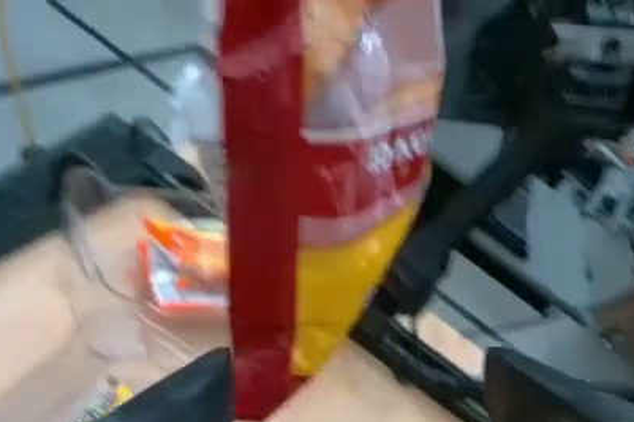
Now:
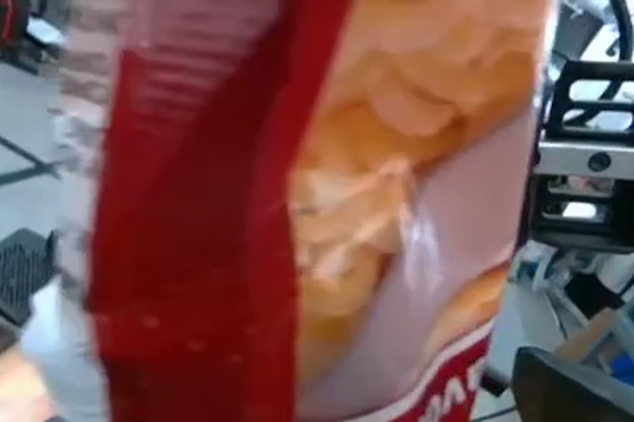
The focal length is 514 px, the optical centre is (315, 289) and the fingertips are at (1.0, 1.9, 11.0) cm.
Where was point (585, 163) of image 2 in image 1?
[598, 45]
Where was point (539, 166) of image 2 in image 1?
[558, 46]
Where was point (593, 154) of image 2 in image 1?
[604, 36]
